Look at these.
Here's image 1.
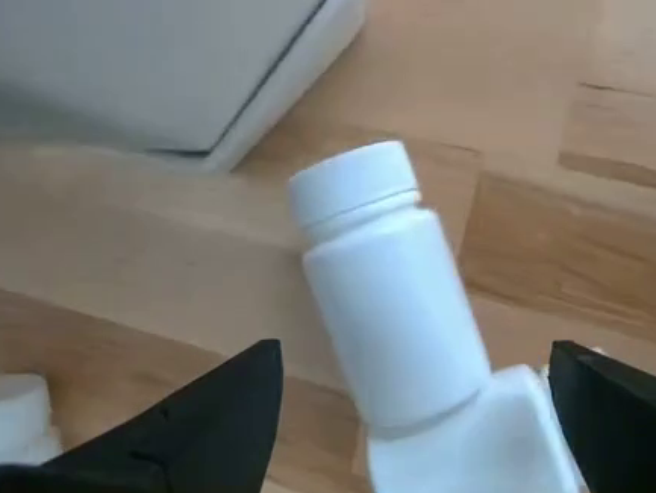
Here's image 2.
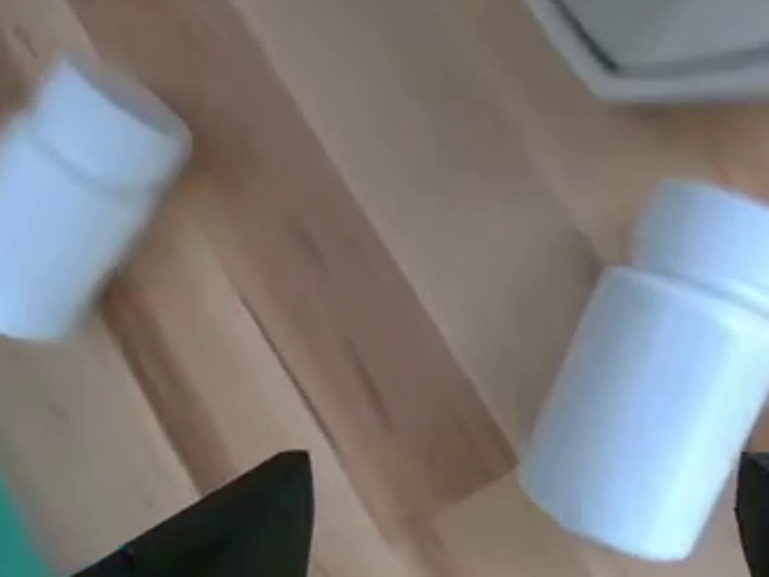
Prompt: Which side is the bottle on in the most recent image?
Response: right

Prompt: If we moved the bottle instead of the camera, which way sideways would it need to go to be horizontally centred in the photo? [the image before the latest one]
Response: left

